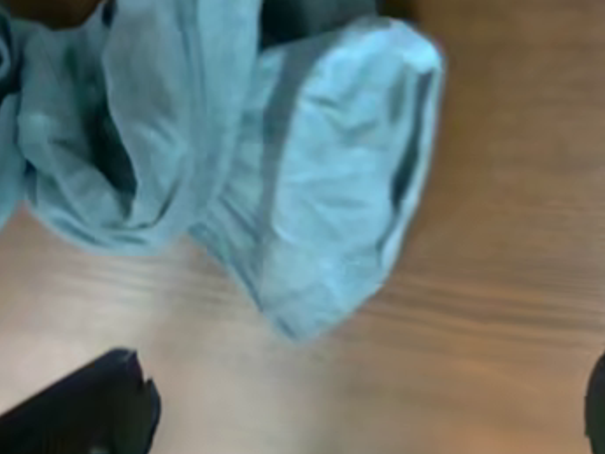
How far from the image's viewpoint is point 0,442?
0.070 meters

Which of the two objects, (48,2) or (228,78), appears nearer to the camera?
(228,78)

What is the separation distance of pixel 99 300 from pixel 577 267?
0.301 meters

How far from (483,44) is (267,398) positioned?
253 millimetres

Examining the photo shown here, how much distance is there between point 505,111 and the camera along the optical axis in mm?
210

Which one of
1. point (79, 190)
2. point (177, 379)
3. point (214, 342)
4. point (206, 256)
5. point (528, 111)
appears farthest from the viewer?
point (177, 379)

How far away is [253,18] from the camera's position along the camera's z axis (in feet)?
0.659

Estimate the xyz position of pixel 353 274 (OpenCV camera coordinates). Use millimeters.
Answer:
(21, 19, 227)

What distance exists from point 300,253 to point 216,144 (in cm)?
5.2

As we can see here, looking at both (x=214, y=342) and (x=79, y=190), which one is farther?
(x=214, y=342)

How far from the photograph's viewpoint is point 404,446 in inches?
12.80

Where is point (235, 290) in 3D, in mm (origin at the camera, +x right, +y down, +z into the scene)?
(-36, 36, 327)

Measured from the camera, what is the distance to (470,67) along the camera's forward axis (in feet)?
0.683

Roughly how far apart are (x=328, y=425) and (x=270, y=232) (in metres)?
0.174

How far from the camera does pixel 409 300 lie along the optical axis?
0.274 m

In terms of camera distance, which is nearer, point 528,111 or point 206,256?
point 528,111

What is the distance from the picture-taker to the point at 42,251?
0.396 meters

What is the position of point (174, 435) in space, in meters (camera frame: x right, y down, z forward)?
(-0.094, 0.156, 0.436)

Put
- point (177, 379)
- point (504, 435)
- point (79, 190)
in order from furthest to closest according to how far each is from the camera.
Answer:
1. point (177, 379)
2. point (504, 435)
3. point (79, 190)

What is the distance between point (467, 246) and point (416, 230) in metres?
0.024

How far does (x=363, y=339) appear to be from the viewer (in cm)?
30.0

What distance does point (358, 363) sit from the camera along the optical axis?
0.310 meters

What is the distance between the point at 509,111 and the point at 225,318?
20.7cm
